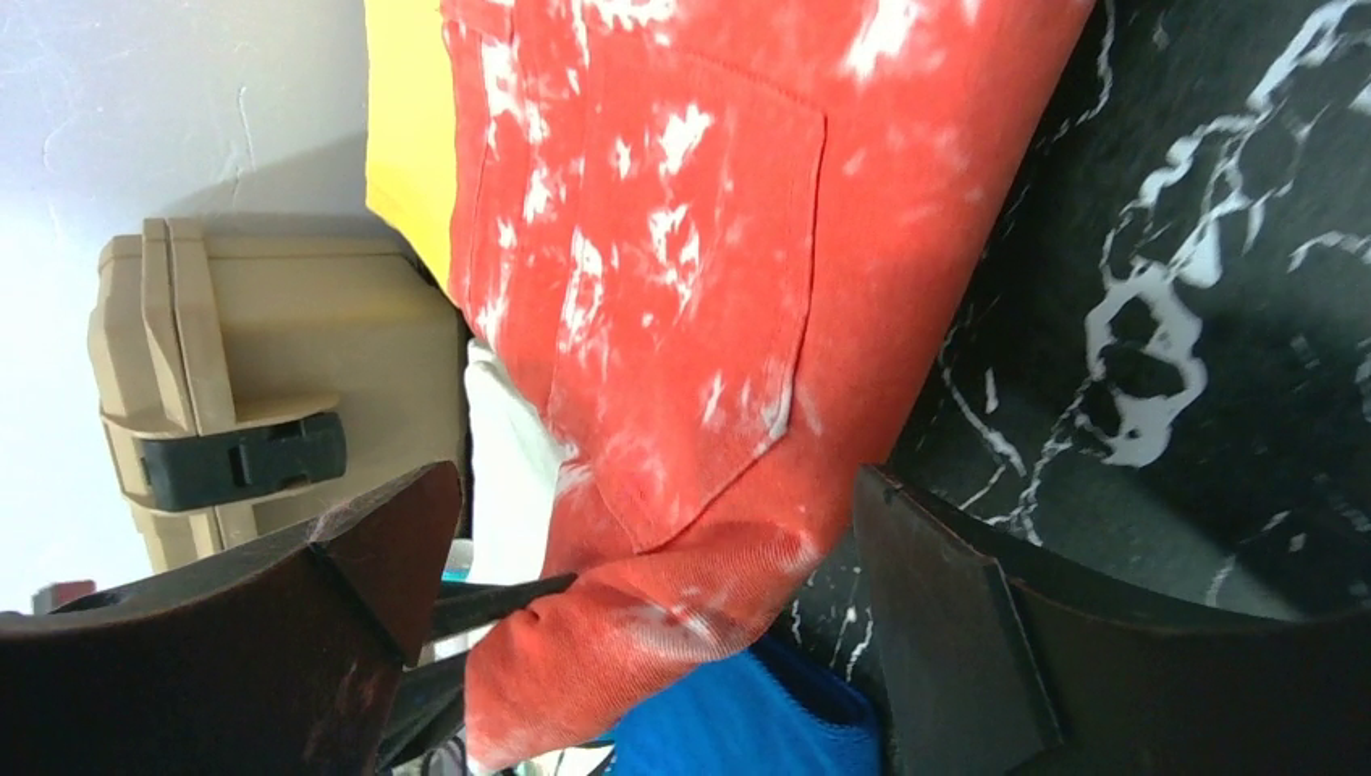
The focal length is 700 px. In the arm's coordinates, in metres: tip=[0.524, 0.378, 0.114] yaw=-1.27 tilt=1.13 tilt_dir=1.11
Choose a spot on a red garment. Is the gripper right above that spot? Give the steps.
Red garment: at (739, 160)
Where the gripper would land: (770, 453)
Error right in the image ≈ -0.033 m
Error up in the image ≈ 0.071 m
Image right, in the arm's axes = (cos(yaw), sin(yaw)) = (cos(-1.27), sin(-1.27)) = (0.296, -0.955)
Image up, in the arm's axes = (-sin(yaw), cos(yaw)) = (0.955, 0.296)
Move = error right × image right + error up × image up = -0.033 × (0.296, -0.955) + 0.071 × (0.955, 0.296) = (0.058, 0.053) m
New position = tip + move = (0.524, 0.378) + (0.058, 0.053) = (0.582, 0.431) m
Length of the move = √(0.058² + 0.053²) = 0.079 m
Lined up (within 0.02 m)? 0.079 ≥ 0.02, so no
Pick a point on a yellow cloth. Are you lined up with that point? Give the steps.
Yellow cloth: at (411, 113)
Where the gripper would land: (770, 453)
Error right in the image ≈ -0.372 m
Error up in the image ≈ 0.136 m
Image right, in the arm's axes = (cos(yaw), sin(yaw)) = (cos(-1.27), sin(-1.27)) = (0.296, -0.955)
Image up, in the arm's axes = (-sin(yaw), cos(yaw)) = (0.955, 0.296)
Move = error right × image right + error up × image up = -0.372 × (0.296, -0.955) + 0.136 × (0.955, 0.296) = (0.020, 0.396) m
New position = tip + move = (0.524, 0.378) + (0.020, 0.396) = (0.544, 0.774) m
Length of the move = √(0.020² + 0.396²) = 0.397 m
Lined up (within 0.02 m)? 0.397 ≥ 0.02, so no
